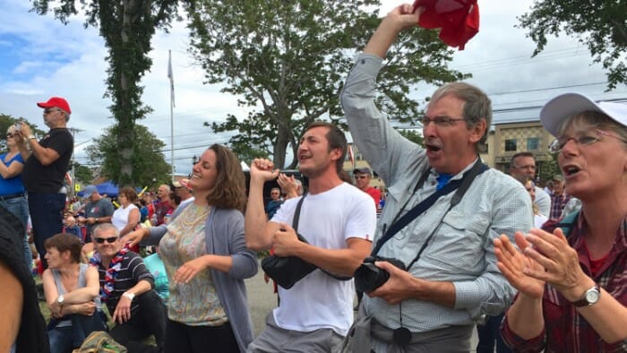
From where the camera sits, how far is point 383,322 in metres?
2.04

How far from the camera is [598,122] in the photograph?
1661 millimetres

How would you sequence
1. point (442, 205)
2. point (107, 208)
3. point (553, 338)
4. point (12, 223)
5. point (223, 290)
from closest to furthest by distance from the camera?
point (12, 223), point (553, 338), point (442, 205), point (223, 290), point (107, 208)

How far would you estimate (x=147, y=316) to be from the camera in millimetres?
4852

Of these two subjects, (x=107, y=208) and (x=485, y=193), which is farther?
(x=107, y=208)

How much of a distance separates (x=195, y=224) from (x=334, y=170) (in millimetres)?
1090

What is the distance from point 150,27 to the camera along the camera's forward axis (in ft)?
58.5

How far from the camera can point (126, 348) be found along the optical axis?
454cm

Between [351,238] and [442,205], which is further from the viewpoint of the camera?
[351,238]

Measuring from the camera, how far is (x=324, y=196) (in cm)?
288

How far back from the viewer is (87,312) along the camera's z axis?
4602mm

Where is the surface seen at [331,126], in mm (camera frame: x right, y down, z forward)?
(115, -310, 3104)

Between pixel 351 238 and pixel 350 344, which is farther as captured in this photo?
pixel 351 238

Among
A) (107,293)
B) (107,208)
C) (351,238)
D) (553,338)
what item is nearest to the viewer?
(553,338)

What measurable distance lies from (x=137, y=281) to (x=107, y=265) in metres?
0.49

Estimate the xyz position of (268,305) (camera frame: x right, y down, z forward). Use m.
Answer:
(-0.62, 1.77, 6.85)

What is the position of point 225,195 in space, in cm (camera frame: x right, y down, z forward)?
(-60, 13, 338)

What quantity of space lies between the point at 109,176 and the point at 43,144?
43.5ft

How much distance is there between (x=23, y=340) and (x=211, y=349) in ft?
6.50

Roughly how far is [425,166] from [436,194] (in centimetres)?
23

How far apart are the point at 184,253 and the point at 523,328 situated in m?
2.27

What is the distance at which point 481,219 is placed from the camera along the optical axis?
1.93 metres

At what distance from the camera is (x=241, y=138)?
2395 cm
